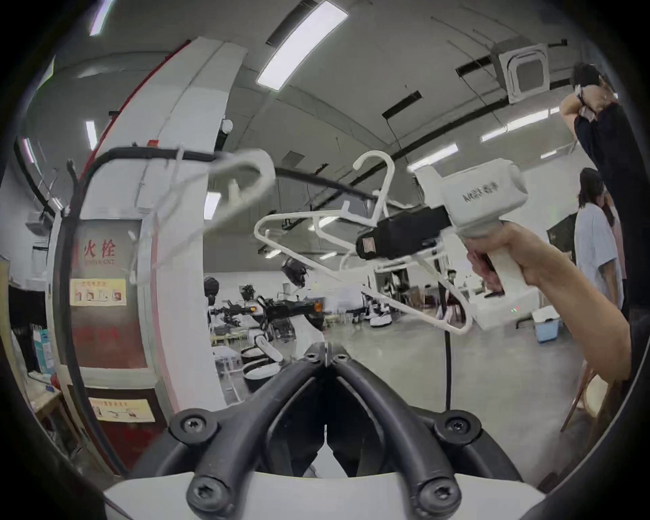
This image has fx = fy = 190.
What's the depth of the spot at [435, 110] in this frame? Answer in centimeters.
236.3 centimeters
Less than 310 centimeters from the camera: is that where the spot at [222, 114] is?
yes
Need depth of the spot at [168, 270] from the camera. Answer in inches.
32.8 inches
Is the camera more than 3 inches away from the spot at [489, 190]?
yes
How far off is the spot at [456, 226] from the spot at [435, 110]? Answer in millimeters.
3886 millimeters
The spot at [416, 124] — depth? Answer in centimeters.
276.7 centimeters
